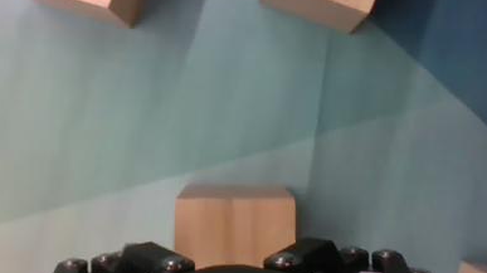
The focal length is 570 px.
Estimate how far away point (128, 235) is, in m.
0.32
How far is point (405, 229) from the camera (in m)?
0.33
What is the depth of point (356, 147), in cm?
32.9
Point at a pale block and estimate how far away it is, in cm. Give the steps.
Position in the image: (233, 219)
Edge pixels: (175, 226), (295, 228)
Span in pixels = √((295 - 175)² + (228 - 226)²) = 120 px
Physical span ≈ 5.6 cm
Distance from the camera = focal length × physical span / span in pixels = 570 × 5.6 / 120 = 26.6 cm
